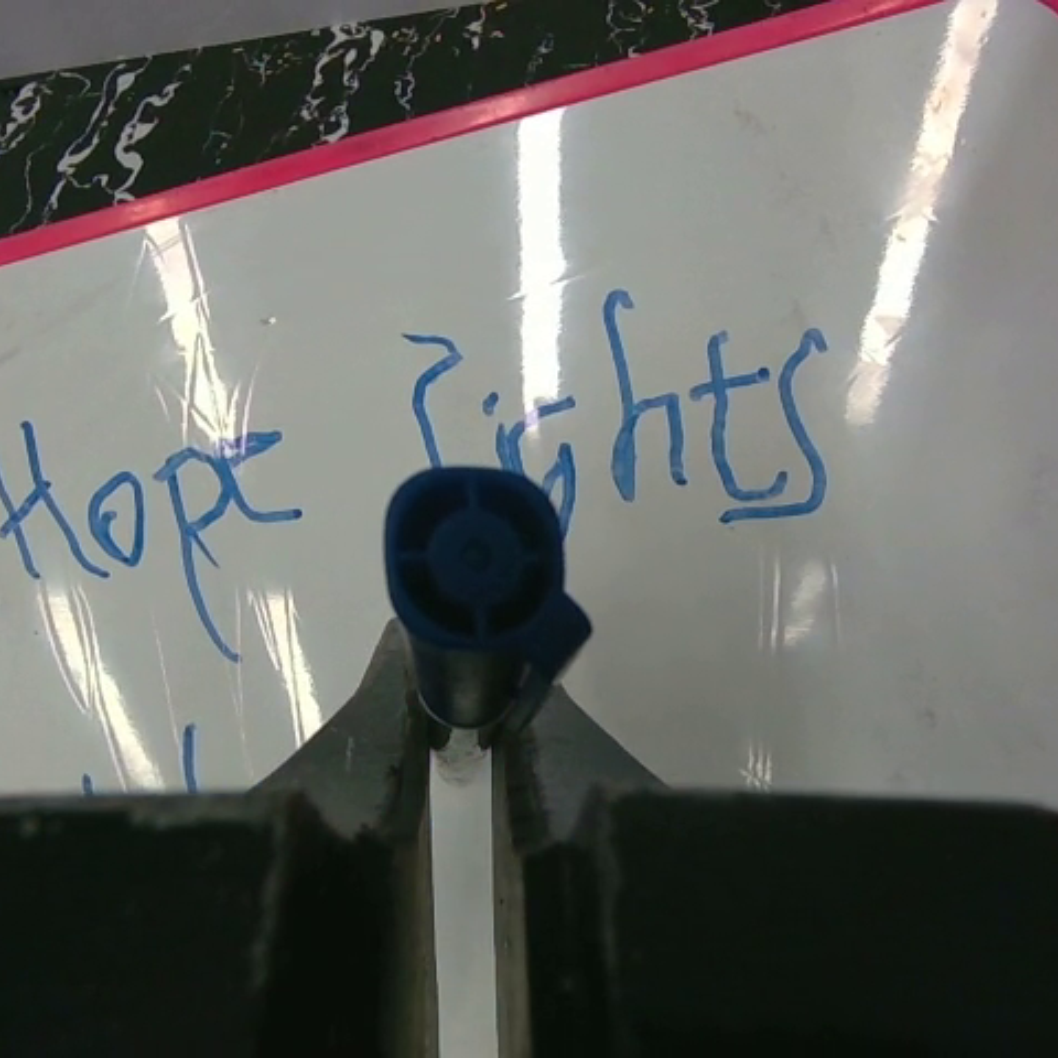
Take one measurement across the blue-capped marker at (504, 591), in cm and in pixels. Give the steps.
True size ≈ 1.3 cm
Edge pixels: (402, 624), (562, 574)
Size in pixels = √((562 - 402)² + (624 - 574)²) = 168 px
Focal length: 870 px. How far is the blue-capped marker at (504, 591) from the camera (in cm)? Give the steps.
Distance from the camera = focal length × true size / size in pixels = 870 × 1.3 / 168 = 6.7 cm
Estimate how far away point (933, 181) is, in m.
0.181
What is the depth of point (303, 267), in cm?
20.2
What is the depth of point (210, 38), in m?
0.563
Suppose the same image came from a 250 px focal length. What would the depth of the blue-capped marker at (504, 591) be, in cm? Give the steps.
Distance from the camera = focal length × true size / size in pixels = 250 × 1.3 / 168 = 1.9 cm
